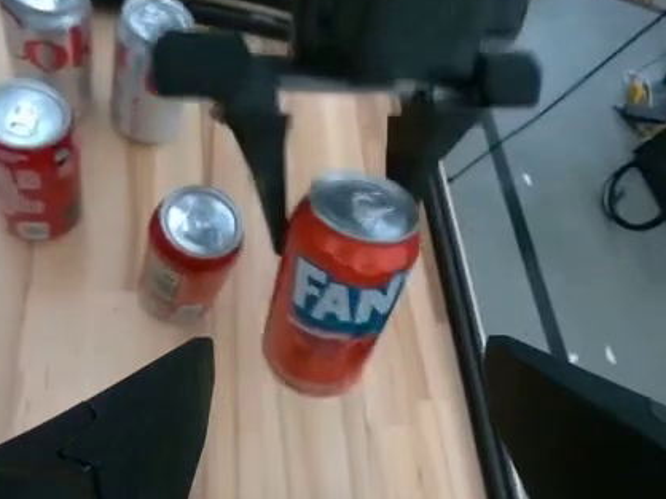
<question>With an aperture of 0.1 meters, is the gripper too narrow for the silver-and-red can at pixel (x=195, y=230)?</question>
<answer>No.</answer>
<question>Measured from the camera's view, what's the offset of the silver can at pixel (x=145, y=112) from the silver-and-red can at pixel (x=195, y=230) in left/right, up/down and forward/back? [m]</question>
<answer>0.067 meters left / 0.111 meters up / 0.110 meters forward.</answer>
